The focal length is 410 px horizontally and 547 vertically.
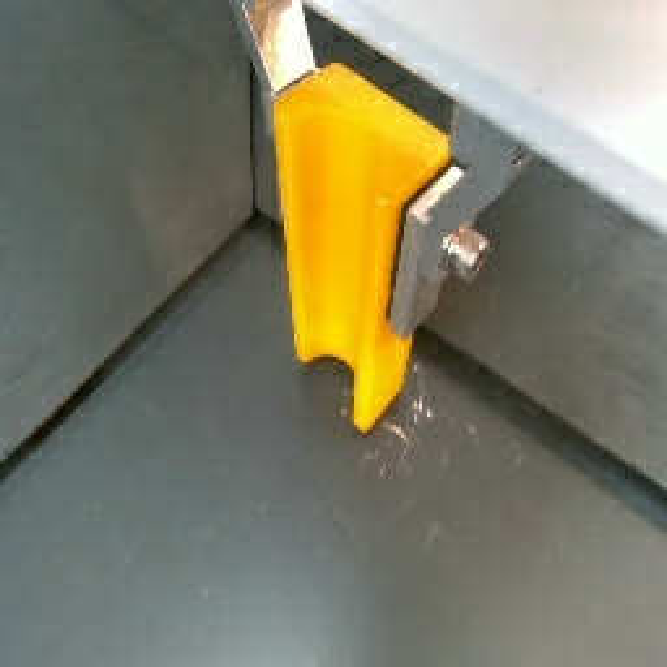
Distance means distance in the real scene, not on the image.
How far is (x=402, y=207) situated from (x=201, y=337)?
0.478 ft

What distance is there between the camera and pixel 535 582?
0.155m

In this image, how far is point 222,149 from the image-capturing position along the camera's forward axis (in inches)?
9.59

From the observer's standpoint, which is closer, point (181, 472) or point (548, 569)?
point (548, 569)

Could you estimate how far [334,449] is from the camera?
18.6 centimetres

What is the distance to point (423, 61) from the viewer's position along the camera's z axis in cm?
7.5

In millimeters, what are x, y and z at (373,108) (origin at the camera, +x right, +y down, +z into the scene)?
(15, -52, 123)

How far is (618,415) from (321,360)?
13.0cm

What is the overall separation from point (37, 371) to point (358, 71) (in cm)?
19.7

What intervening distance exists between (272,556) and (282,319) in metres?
0.094

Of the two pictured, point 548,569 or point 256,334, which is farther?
point 256,334

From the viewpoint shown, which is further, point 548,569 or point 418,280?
point 548,569

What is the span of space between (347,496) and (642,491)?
0.123m

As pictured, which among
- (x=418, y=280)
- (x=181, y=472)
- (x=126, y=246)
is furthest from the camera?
(x=126, y=246)

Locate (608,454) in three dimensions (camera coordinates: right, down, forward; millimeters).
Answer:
(123, 39, 176)

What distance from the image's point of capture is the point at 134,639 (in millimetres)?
153

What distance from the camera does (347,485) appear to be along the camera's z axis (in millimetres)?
177

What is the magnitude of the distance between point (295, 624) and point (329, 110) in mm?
136

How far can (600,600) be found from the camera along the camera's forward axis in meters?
0.151

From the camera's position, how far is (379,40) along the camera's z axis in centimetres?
8.0

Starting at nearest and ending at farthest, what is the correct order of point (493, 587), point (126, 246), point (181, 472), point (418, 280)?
point (418, 280) → point (493, 587) → point (181, 472) → point (126, 246)

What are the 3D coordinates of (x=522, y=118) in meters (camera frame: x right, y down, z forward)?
(0.033, -0.027, 0.067)

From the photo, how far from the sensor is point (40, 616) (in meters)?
0.159
